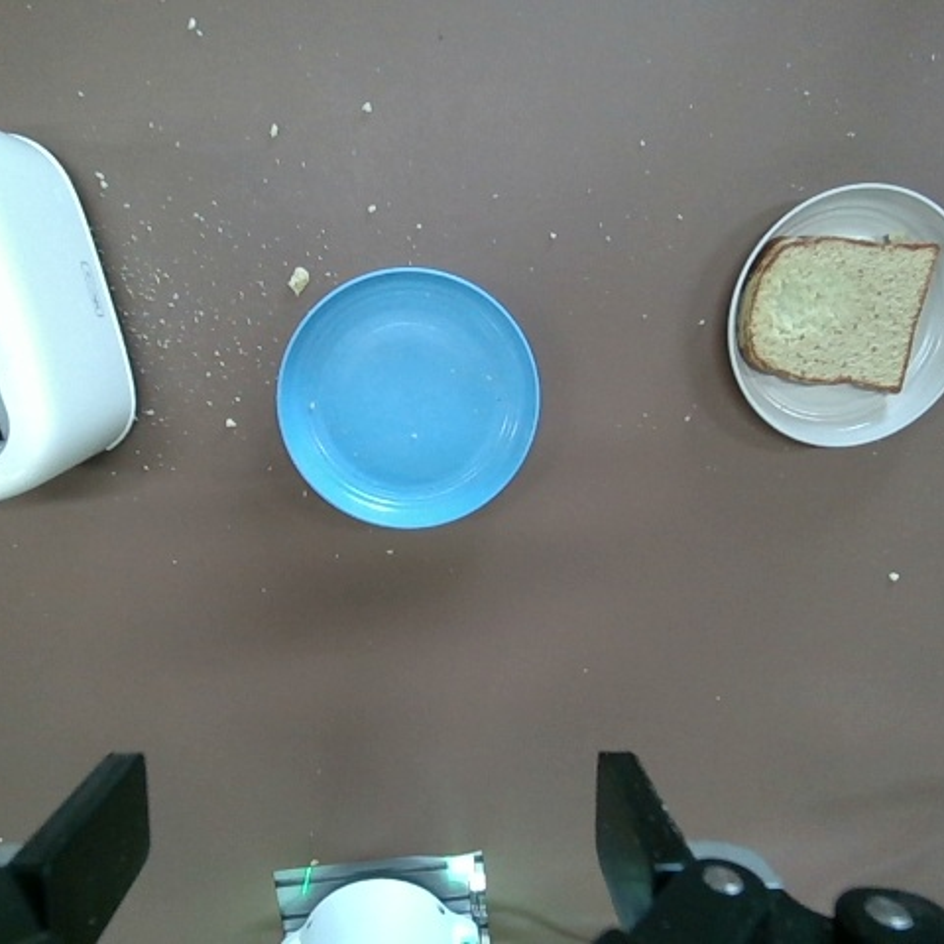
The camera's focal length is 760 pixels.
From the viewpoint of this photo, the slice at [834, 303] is 574 millimeters away.
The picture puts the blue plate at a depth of 587 millimeters.
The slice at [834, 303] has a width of 139 millimeters.
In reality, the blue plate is 195 millimeters wide.
